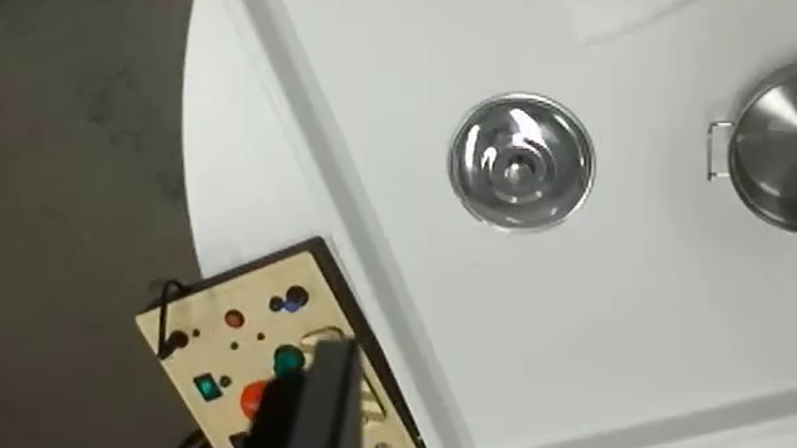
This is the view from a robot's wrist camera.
width check, the silver lid near (x=520, y=148) vs 20 centimetres: is it wider
Reply YES or NO. Answer: NO
What distance separates the silver lid near (x=520, y=148) from the camera? Round it. Answer: 64 centimetres
